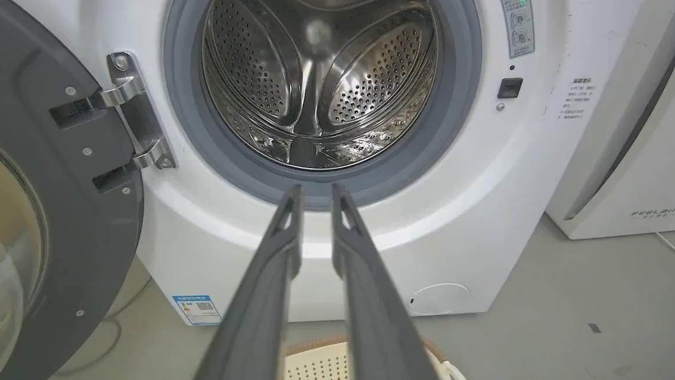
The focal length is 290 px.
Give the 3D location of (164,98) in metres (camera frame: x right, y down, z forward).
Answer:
(-0.194, -0.103, 0.305)

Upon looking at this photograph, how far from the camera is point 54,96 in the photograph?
0.222m

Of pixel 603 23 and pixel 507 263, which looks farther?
pixel 507 263

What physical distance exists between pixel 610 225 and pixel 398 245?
63.7cm

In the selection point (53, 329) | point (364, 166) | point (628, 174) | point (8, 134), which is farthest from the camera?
point (628, 174)

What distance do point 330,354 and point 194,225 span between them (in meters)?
0.283

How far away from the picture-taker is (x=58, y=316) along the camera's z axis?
0.961ft

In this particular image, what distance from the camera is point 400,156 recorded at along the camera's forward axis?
1.356 ft

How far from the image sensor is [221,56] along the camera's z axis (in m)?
0.580

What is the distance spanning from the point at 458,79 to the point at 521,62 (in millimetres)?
67

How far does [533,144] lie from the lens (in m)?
0.343

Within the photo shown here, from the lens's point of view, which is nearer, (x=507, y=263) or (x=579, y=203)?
(x=507, y=263)

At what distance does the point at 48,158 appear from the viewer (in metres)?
0.235

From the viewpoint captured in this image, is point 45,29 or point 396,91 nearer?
point 45,29

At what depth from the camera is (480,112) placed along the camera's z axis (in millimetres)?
338

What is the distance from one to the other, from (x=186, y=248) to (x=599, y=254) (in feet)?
3.052

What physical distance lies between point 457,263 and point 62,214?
1.716 feet

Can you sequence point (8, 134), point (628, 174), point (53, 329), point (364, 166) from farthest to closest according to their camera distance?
point (628, 174) > point (364, 166) > point (53, 329) > point (8, 134)

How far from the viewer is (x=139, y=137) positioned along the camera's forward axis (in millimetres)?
325

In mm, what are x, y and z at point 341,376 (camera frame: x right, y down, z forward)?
(6, 310, 489)

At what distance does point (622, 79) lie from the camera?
1.816 feet

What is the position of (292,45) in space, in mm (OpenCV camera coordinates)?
(-99, -313, 601)

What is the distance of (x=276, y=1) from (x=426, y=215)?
0.489 m
